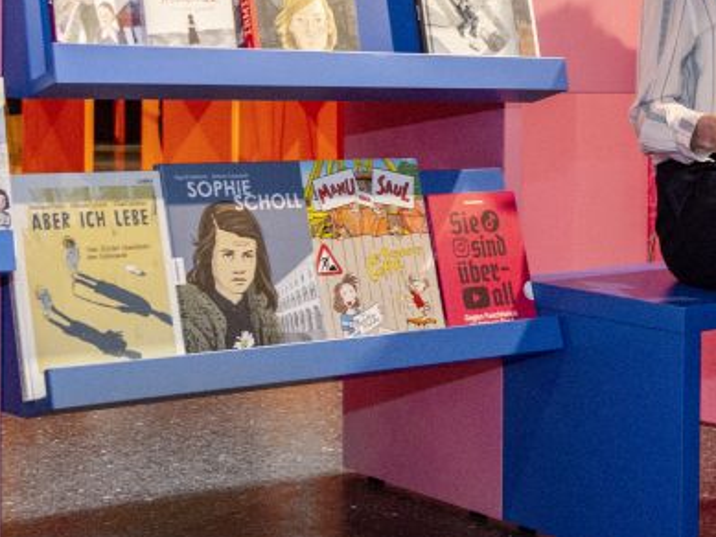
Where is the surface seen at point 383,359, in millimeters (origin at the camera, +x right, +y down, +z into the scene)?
(40, 135, 2279)

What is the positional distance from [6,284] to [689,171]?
1087mm

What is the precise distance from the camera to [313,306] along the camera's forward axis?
7.49ft

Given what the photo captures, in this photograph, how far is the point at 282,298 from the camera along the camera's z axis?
2261 mm

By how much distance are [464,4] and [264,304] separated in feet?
1.95

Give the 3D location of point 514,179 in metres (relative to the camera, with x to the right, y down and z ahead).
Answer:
(0.27, -0.15, 2.58)

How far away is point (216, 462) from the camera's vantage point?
3.12 metres

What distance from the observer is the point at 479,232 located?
2.47 m

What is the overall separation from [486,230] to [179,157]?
3.18 m

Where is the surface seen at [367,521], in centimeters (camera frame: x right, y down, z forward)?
(2, 43, 265)

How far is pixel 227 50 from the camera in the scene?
2102 millimetres

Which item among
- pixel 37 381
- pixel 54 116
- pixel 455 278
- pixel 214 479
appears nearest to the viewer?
pixel 37 381

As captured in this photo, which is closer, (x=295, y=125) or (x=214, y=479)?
(x=214, y=479)

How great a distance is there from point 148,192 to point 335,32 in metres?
0.36

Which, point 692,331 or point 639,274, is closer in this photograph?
point 692,331

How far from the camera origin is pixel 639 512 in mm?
2283

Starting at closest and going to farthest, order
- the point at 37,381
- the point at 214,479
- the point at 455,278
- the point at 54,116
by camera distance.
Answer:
1. the point at 37,381
2. the point at 455,278
3. the point at 214,479
4. the point at 54,116

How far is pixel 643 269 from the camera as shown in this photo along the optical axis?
2715 millimetres

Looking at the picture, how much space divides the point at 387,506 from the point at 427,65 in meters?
0.87

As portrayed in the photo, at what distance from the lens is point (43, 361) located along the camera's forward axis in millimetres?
2055

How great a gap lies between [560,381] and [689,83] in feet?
1.79

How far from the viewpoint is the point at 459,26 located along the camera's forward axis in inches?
94.3

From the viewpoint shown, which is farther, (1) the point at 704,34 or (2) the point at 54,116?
(2) the point at 54,116
